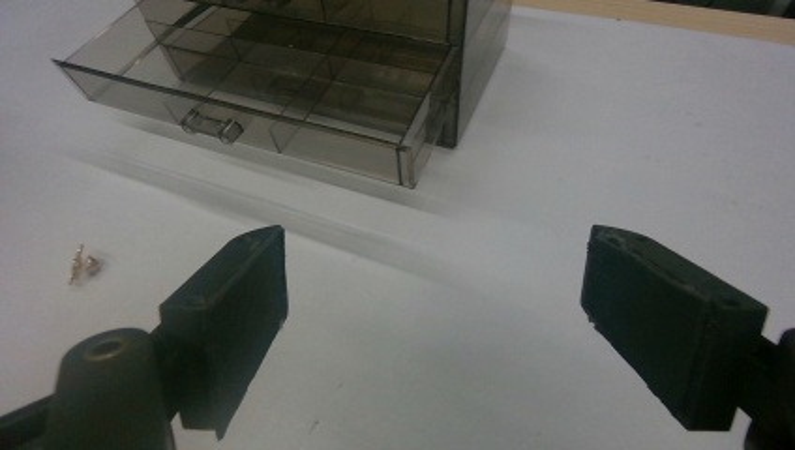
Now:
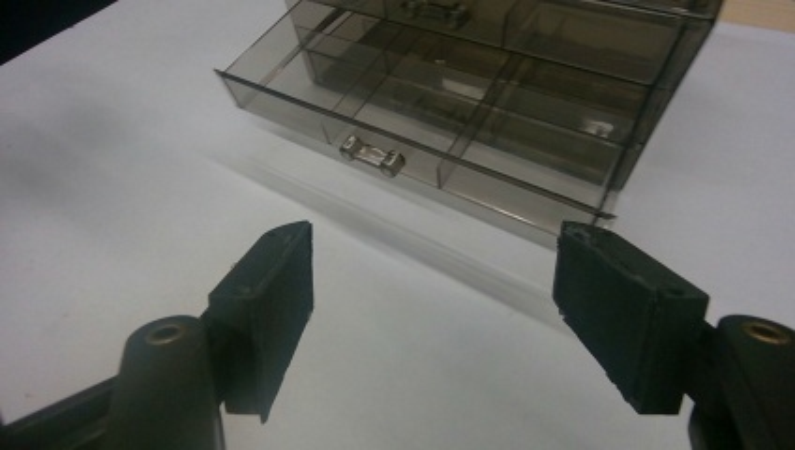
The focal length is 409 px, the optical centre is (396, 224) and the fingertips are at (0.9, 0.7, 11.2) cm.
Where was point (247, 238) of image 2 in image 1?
[105, 226]
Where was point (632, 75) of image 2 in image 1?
[429, 37]
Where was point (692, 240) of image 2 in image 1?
[519, 183]
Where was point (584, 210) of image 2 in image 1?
[386, 147]
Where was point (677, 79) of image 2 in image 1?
[462, 35]
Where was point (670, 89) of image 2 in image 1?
[459, 44]
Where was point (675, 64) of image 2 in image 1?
[455, 21]
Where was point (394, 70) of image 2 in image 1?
[246, 56]
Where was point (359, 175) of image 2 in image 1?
[218, 157]
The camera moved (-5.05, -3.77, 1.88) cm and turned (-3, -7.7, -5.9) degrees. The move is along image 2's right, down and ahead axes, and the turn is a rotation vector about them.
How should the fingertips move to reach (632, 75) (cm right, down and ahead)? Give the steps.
Same point in image 1: (429, 37)
Lens distortion: small
Without the rotation = (429, 37) rotated by (3, 7.7, 5.9) degrees = (508, 13)
Disparity in x = 508 - 632 = -124 px
Pixels from centre = 508 - 396 = 112 px
Depth = (focal length * move right - pixels from centre * move ahead) / disparity = (409 * (-5.05) - 112 * 1.88) / (-124) = (-2065.45 - 210.56) / (-124) = -2276.01 / (-124) = 18.4 cm
Right of the camera = (x - centre x) * depth / focal length = (632 - 396) * 18.4 / 409 = 10.6 cm
Down from the camera = (y - centre y) * depth / focal length = (75 - 224) * 18.4 / 409 = -6.7 cm
Offset = (right, down, depth) - fingertips = (10.6, -6.7, 18.4) - (0.9, 0.7, 11.2) = (9.7, -7.4, 7.2) cm
Would the fingertips close on that exact spot? no
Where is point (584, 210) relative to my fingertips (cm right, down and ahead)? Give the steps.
Same point in image 1: (386, 147)
Lens distortion: small
Without the rotation = (386, 147) rotated by (3, 7.7, 5.9) degrees = (451, 126)
Disparity in x = 451 - 584 = -133 px
Pixels from centre = 451 - 396 = 55 px
Depth = (focal length * move right - pixels from centre * move ahead) / disparity = (409 * (-5.05) - 55 * 1.88) / (-133) = (-2065.45 - 103.4) / (-133) = -2168.85 / (-133) = 16.3 cm
Right of the camera = (x - centre x) * depth / focal length = (584 - 396) * 16.3 / 409 = 7.5 cm
Down from the camera = (y - centre y) * depth / focal length = (210 - 224) * 16.3 / 409 = -0.6 cm
Offset = (right, down, depth) - fingertips = (7.5, -0.6, 16.3) - (0.9, 0.7, 11.2) = (6.6, -1.3, 5.1) cm
Would the fingertips close on that exact spot? no
